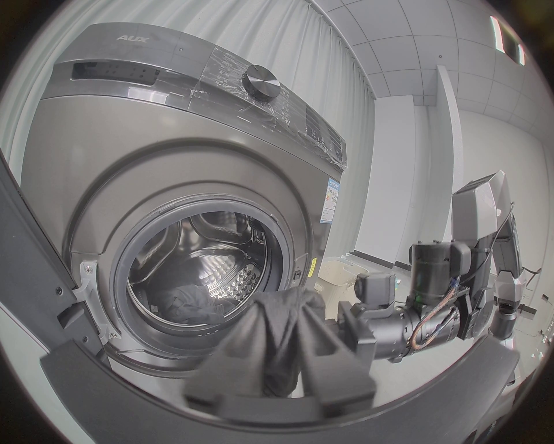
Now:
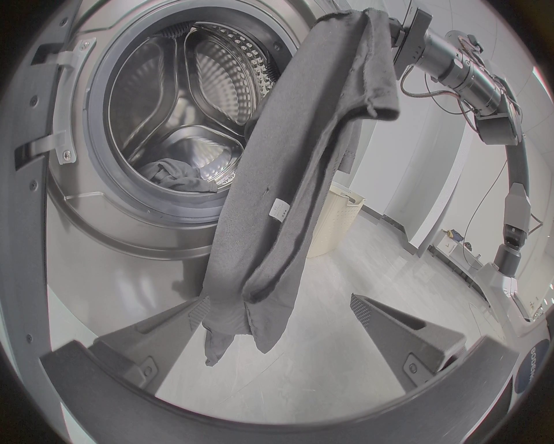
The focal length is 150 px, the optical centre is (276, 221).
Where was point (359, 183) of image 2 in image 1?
[365, 236]
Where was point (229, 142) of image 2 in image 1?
[232, 251]
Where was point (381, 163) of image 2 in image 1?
[382, 212]
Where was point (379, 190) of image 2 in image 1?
[386, 238]
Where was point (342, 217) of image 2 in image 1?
[346, 297]
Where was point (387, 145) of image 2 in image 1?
[384, 193]
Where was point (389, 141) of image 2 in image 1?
[386, 189]
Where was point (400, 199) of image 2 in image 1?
[409, 242]
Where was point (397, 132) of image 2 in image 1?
[391, 178]
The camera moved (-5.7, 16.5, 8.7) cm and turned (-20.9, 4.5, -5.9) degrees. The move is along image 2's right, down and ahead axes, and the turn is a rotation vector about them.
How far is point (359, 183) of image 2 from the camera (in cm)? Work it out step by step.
In image 1: (365, 236)
Lens distortion: too large to triangulate
Depth by eye ≈ 216.3 cm
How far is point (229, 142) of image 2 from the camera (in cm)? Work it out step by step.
In image 1: (232, 251)
Lens distortion: too large to triangulate
Depth by eye ≈ 47.6 cm
